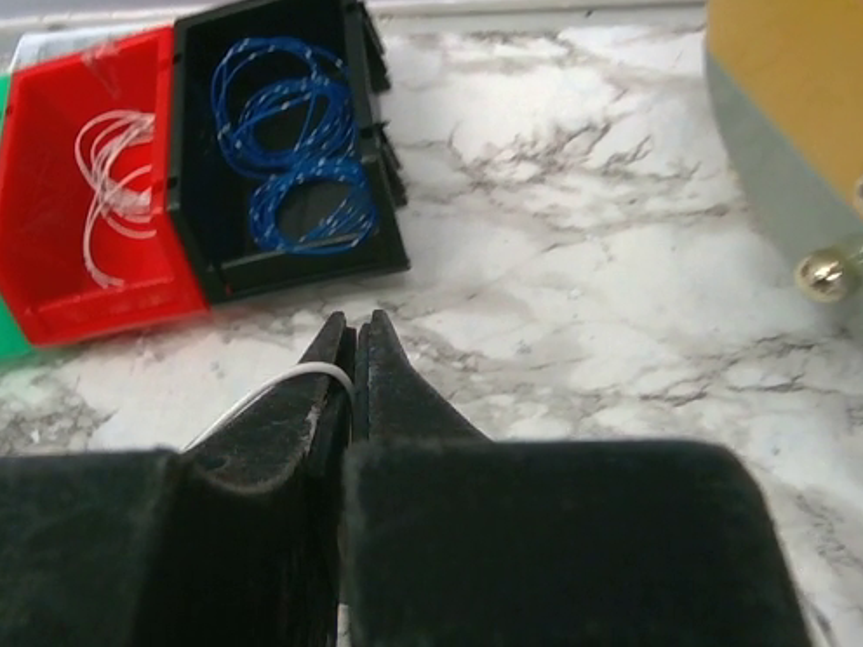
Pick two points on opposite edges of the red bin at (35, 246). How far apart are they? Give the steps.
True size ≈ 18.4 cm
Edge pixels: (66, 57), (101, 335)
Size in pixels = √((101 - 66)² + (335 - 57)²) = 280 px
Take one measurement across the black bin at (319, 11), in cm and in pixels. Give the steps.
True size ≈ 12.1 cm
Edge pixels: (170, 156), (379, 118)
Size in pixels = √((379 - 170)² + (156 - 118)²) = 212 px
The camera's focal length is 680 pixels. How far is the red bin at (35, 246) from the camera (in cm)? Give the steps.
Distance from the camera = focal length · true size / size in pixels = 680 · 18.4 / 280 = 44.7 cm
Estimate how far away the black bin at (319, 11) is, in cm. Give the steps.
Distance from the camera = focal length · true size / size in pixels = 680 · 12.1 / 212 = 38.8 cm
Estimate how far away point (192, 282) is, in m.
0.386
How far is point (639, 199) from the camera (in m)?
0.383
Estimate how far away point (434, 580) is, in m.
0.030
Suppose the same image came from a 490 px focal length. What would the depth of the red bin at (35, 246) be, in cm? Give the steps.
Distance from the camera = focal length · true size / size in pixels = 490 · 18.4 / 280 = 32.2 cm
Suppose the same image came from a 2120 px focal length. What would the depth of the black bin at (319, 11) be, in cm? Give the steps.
Distance from the camera = focal length · true size / size in pixels = 2120 · 12.1 / 212 = 121.0 cm
